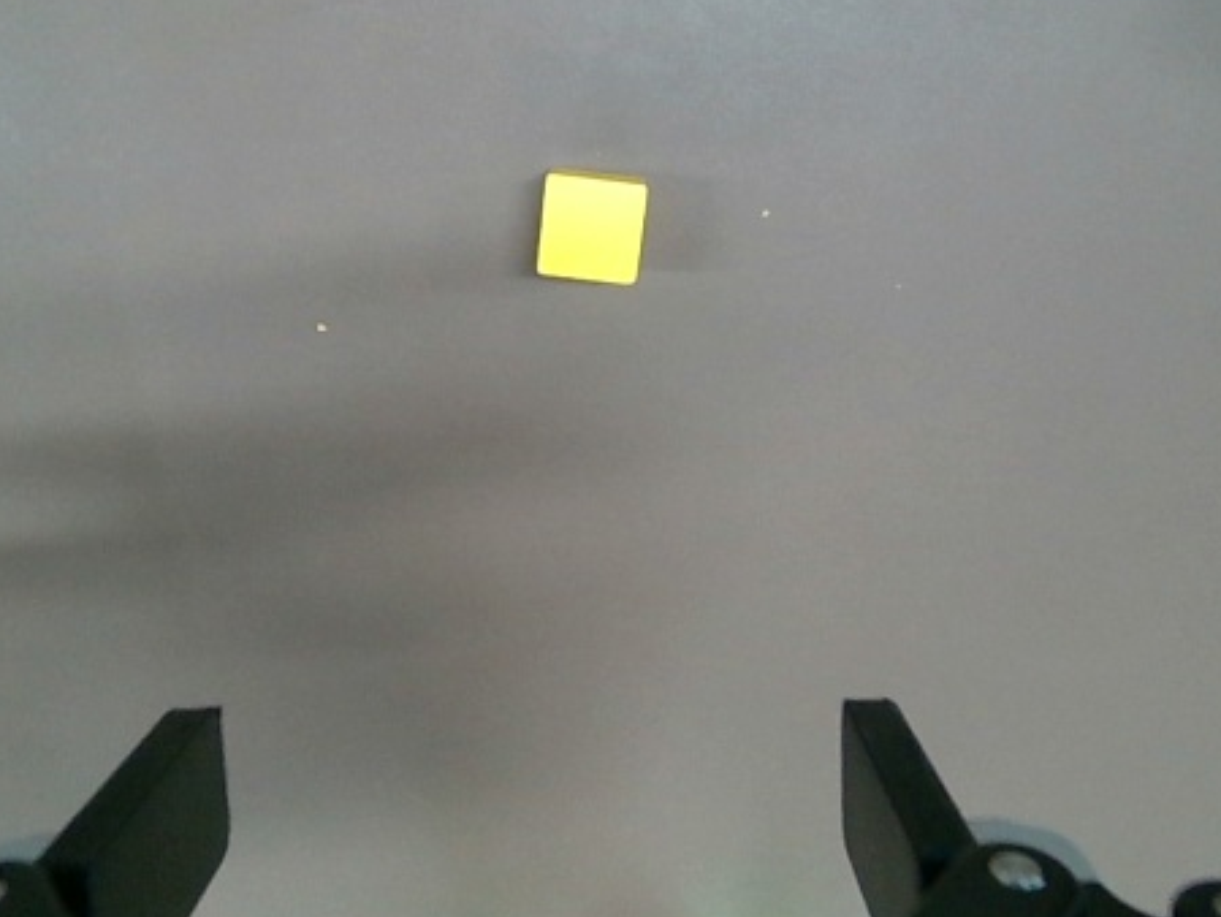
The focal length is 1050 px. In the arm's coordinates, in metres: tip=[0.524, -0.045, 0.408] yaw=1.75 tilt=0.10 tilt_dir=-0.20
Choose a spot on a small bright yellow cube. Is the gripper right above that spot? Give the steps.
Small bright yellow cube: at (592, 212)
Going straight down, the gripper lands at: (605, 289)
Offset right in the picture ≈ -0.005 m
Offset up in the picture ≈ 0.046 m
Picture right, in the arm's axes = (cos(yaw), sin(yaw)) = (cos(1.75), sin(1.75)) = (-0.178, 0.984)
Picture up, in the arm's axes = (-sin(yaw), cos(yaw)) = (-0.984, -0.178)
Move = offset right × picture right + offset up × picture up = -0.005 × (-0.178, 0.984) + 0.046 × (-0.984, -0.178) = (-0.044, -0.013) m
New position = tip + move = (0.524, -0.045) + (-0.044, -0.013) = (0.480, -0.058) m
Length of the move = √((-0.044)² + (-0.013)²) = 0.046 m
Lined up (within 0.02 m)? 0.046 ≥ 0.02, so no
